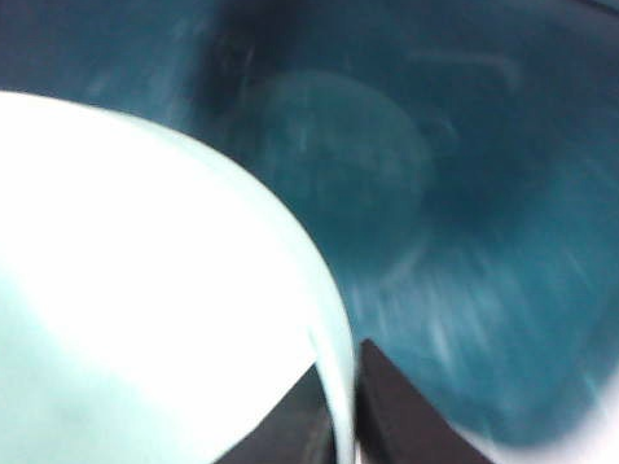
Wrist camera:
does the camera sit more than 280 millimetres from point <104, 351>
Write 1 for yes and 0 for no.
0

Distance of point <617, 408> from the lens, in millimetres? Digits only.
203

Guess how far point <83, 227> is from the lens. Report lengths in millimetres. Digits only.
149

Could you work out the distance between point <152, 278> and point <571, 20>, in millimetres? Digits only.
141

